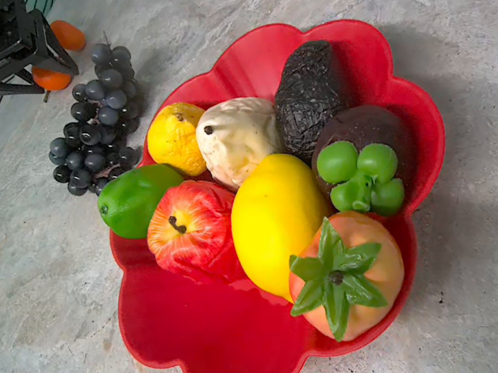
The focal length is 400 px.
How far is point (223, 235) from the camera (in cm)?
26.2
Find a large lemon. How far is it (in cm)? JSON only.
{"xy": [281, 206], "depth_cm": 24.1}
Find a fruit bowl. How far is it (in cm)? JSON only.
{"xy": [221, 331], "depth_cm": 27.5}
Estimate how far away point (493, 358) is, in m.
0.217
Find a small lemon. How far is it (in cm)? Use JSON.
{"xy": [174, 147], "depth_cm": 30.4}
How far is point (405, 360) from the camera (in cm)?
23.5
